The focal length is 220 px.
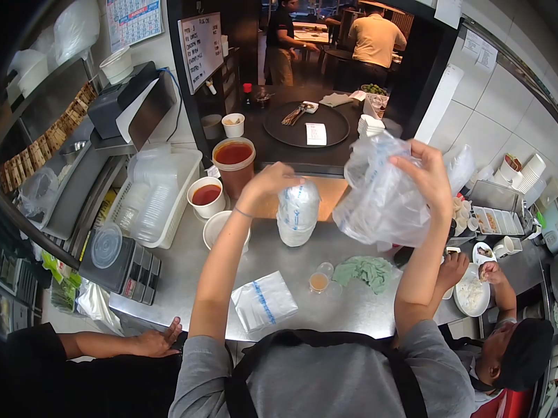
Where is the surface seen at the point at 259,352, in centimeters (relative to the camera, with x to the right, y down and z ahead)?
(-3.3, 19.3, 24.3)

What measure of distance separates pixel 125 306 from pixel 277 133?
3.051 ft

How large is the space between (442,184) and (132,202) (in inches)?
33.06

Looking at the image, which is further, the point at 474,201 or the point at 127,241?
the point at 474,201

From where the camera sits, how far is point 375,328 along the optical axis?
0.511m

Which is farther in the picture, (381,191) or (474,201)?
(474,201)

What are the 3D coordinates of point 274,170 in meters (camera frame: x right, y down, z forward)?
(-0.008, -0.071, 0.398)

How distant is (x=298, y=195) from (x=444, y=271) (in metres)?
0.457

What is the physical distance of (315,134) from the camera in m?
0.847

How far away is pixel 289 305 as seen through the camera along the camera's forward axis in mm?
559

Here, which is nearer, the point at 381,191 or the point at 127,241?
the point at 381,191

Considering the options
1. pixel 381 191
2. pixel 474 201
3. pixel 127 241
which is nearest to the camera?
pixel 381 191

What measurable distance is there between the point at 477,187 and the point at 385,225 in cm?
82.9

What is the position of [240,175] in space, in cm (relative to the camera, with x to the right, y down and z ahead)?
(-12.0, -10.6, 66.1)

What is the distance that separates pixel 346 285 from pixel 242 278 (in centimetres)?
31.7

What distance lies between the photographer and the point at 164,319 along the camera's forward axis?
0.531 meters

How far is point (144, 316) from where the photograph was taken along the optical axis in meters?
0.538

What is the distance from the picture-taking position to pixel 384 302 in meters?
0.543

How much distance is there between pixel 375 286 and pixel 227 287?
453 mm

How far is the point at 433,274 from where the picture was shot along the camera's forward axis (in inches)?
11.01

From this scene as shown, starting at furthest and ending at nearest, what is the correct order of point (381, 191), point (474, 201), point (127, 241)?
point (474, 201)
point (127, 241)
point (381, 191)

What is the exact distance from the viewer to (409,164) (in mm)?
266

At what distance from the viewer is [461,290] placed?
52.1 cm
